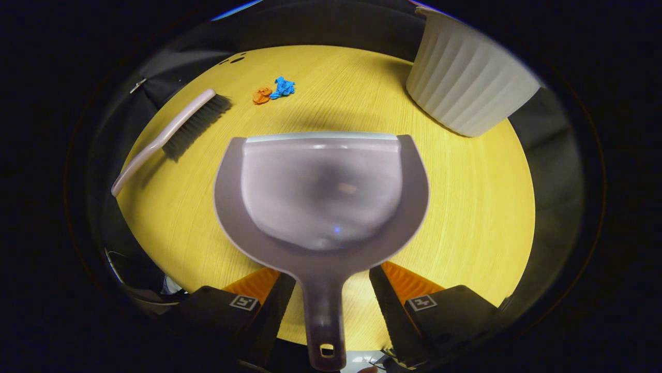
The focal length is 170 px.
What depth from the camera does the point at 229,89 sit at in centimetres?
24.4

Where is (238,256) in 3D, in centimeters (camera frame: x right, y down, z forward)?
(-10.0, 8.0, 14.4)

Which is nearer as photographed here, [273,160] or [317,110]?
[273,160]

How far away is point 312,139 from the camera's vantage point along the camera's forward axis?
6.43 inches

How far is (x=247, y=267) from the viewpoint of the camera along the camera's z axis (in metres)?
0.14

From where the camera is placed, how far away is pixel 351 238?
0.15 m

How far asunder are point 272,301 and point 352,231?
3.94 inches

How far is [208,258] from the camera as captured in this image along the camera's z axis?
140 millimetres

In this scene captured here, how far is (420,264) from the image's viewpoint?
14.3 centimetres

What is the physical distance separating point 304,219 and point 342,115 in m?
0.16

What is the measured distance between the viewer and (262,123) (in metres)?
0.20

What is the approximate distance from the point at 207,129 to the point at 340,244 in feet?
0.91

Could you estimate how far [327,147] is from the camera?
169 millimetres

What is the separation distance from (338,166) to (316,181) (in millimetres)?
29

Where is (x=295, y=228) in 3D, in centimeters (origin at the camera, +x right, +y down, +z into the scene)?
(-3.5, 4.1, 15.3)

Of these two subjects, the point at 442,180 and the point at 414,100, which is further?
the point at 414,100

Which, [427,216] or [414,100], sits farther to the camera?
[414,100]

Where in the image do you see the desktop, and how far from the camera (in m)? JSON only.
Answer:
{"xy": [465, 206], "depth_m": 0.164}
